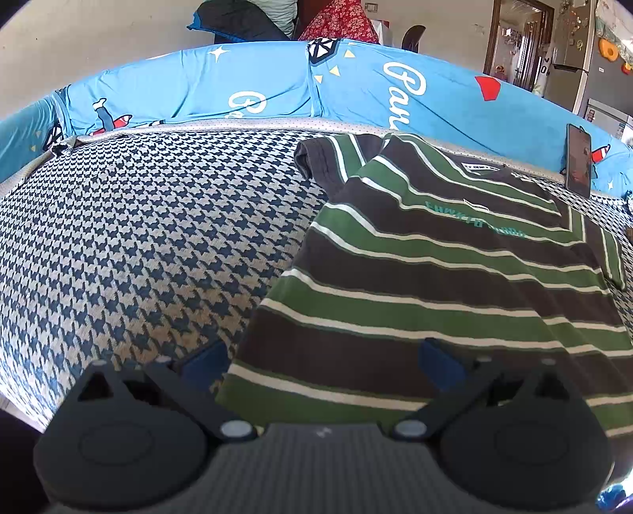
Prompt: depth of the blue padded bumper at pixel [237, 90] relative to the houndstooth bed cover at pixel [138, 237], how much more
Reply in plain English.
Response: Approximately 20.7 cm.

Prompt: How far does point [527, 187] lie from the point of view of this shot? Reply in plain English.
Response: Estimated at 38.5 cm.

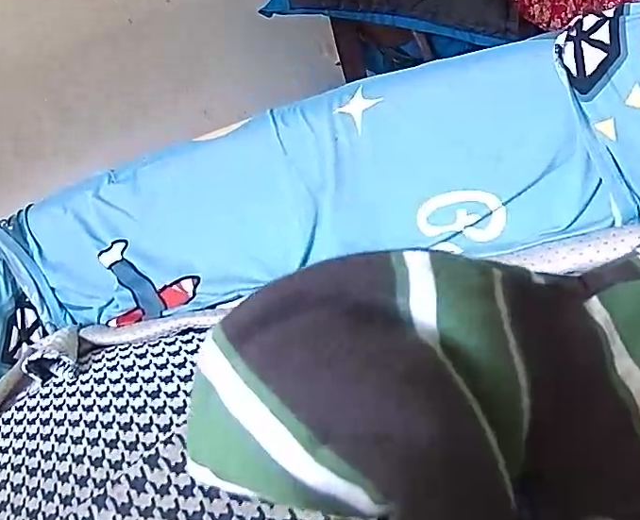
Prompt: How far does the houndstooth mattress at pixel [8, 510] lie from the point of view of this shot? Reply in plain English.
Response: Estimated at 51.6 cm.

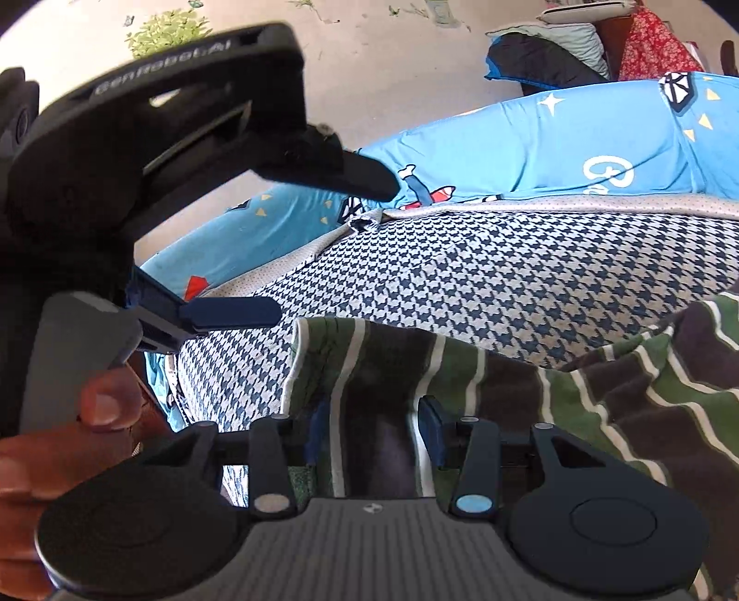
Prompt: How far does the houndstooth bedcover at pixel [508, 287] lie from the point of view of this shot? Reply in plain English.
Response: Estimated at 32.8 cm.

